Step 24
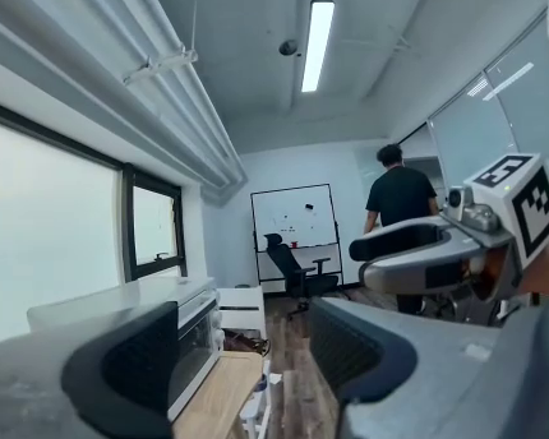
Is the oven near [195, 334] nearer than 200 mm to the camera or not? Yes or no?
No

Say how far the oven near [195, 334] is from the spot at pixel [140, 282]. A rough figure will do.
Approx. 233 mm

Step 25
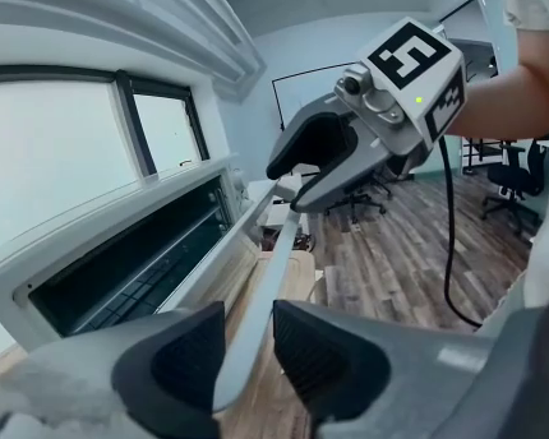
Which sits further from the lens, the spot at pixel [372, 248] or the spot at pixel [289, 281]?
The spot at pixel [372, 248]

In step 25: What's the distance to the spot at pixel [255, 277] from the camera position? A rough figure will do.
Approx. 429 mm

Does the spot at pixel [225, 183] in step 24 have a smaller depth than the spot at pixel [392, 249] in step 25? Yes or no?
No

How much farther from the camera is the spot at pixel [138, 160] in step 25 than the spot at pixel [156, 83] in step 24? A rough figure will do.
319 mm

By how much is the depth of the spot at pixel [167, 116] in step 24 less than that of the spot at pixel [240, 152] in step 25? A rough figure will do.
1172 mm

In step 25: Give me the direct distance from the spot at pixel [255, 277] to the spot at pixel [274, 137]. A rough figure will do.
Approx. 2447 mm

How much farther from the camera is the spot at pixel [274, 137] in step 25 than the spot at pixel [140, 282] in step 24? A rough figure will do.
2031 mm

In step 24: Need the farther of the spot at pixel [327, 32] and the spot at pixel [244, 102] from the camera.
The spot at pixel [244, 102]

